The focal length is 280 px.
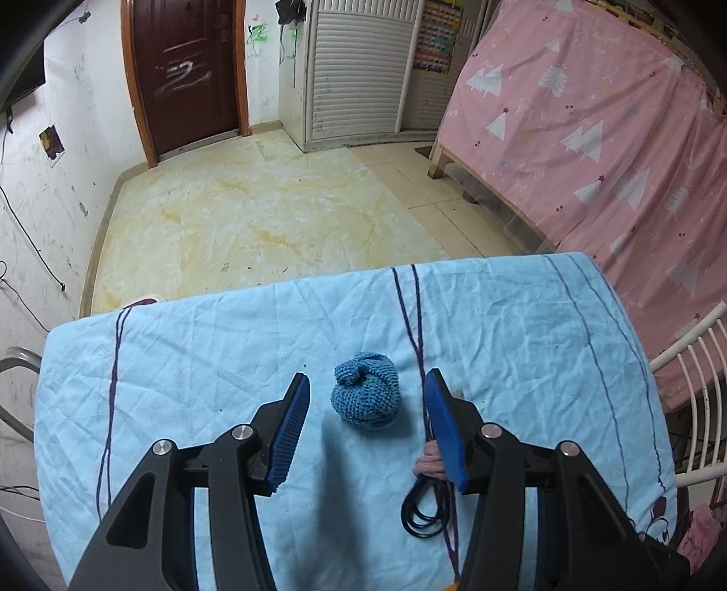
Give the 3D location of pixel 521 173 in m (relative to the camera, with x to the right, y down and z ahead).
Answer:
(0.767, -0.670, 1.102)

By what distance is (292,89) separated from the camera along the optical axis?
1.40 meters

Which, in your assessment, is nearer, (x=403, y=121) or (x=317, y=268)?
(x=317, y=268)

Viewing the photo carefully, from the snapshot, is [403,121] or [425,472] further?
[403,121]

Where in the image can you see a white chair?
[695, 364]

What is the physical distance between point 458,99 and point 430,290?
159.4cm

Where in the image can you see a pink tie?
[430,459]

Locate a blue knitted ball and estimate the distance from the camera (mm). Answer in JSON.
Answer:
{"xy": [366, 393], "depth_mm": 122}

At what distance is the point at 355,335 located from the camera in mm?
164

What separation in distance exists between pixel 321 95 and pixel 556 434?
1922 mm

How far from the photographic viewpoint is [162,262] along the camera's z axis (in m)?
1.08

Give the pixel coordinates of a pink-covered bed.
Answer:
[614,137]

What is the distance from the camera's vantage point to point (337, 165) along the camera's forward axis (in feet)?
5.30

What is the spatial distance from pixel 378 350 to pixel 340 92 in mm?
1884

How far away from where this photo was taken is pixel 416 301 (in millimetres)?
183

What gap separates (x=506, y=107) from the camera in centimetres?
99.1

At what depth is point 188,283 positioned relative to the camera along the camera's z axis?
40.82 inches

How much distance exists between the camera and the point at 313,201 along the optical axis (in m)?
1.39

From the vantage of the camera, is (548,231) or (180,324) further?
(548,231)

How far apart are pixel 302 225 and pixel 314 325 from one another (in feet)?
3.99

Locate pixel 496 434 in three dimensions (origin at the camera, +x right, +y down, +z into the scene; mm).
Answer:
(41, 39, 74)
